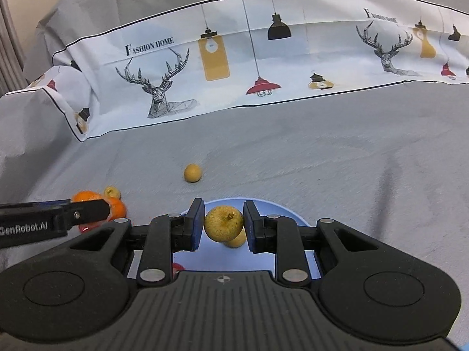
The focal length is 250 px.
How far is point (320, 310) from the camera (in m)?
0.044
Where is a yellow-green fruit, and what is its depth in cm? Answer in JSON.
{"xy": [223, 221], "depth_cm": 12.9}
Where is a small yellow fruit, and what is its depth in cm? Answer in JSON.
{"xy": [193, 171], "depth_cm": 36.4}
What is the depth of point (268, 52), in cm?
55.4
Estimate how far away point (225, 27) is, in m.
0.533
